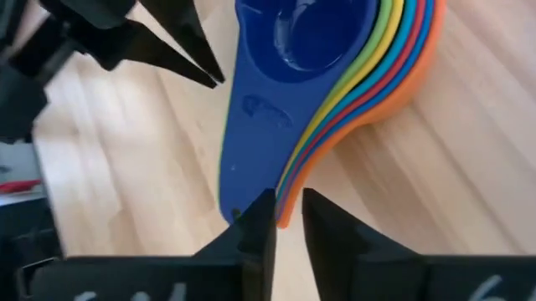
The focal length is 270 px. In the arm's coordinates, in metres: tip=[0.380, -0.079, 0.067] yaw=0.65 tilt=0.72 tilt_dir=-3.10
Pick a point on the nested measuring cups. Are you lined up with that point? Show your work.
Nested measuring cups: at (336, 75)
Spot straight below the gripper: (294, 196)
Error right in the picture ≈ 0.020 m
Error up in the picture ≈ 0.045 m
Picture right, in the arm's axes = (cos(yaw), sin(yaw)) = (cos(0.65), sin(0.65)) = (0.796, 0.605)
Picture up, in the arm's axes = (-sin(yaw), cos(yaw)) = (-0.605, 0.796)
Move = error right × picture right + error up × picture up = 0.020 × (0.796, 0.605) + 0.045 × (-0.605, 0.796) = (-0.011, 0.048) m
Goal = tip + move = (0.380, -0.079) + (-0.011, 0.048) = (0.369, -0.031) m
Length of the move = √((-0.011)² + 0.048²) = 0.049 m
Lined up (within 0.02 m)? 0.049 ≥ 0.02, so no
